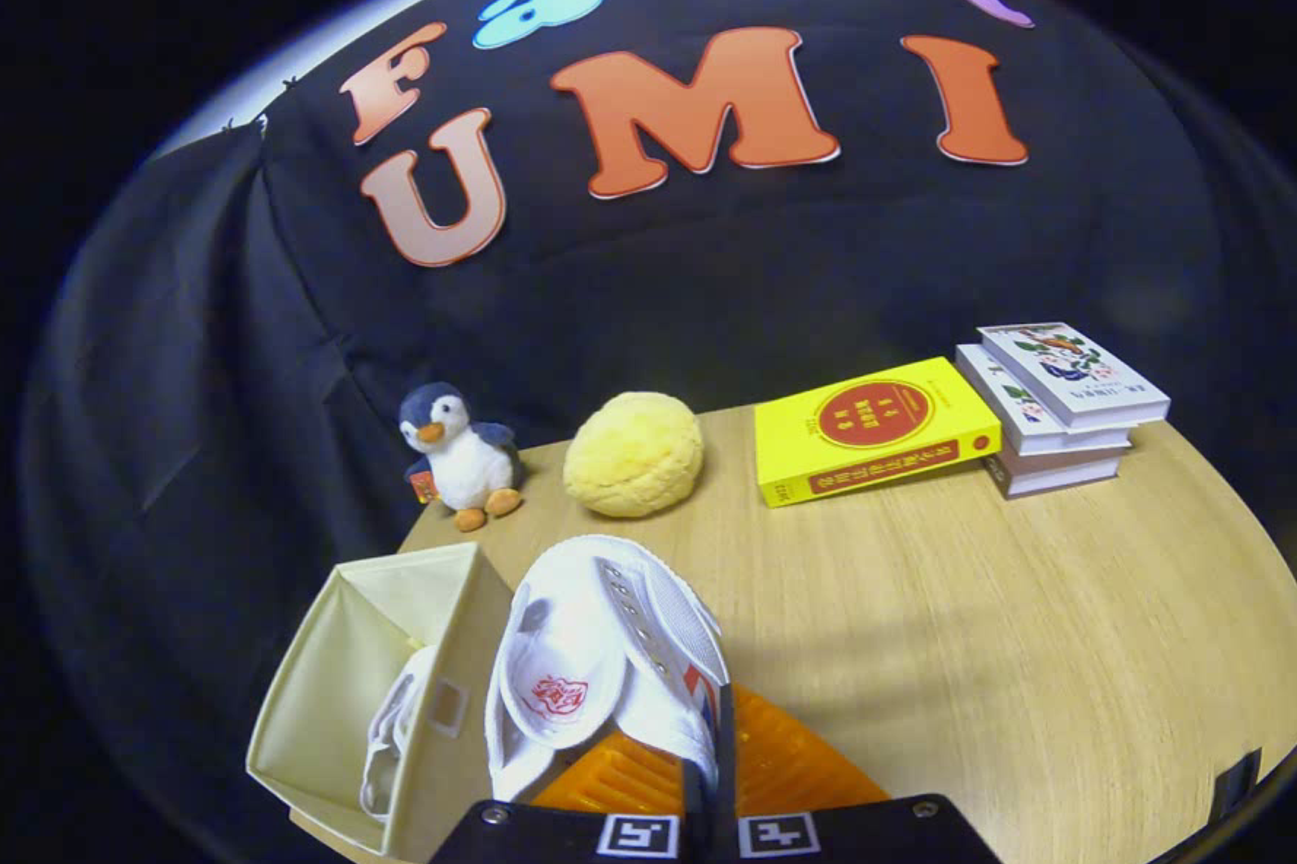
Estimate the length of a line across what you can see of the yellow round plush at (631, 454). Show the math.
Real size: about 14.9 cm
Edges: (566, 454), (702, 454)
Size in pixels = 702 - 566 = 136 px
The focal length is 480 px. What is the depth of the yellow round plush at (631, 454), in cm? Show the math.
Distance = focal length * real size / size in pixels = 480 * 14.9 / 136 = 52.6 cm
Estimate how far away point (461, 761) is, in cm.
21.3
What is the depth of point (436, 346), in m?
0.766
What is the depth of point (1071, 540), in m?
0.363
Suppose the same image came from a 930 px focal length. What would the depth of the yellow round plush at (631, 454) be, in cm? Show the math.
Distance = focal length * real size / size in pixels = 930 * 14.9 / 136 = 101.9 cm
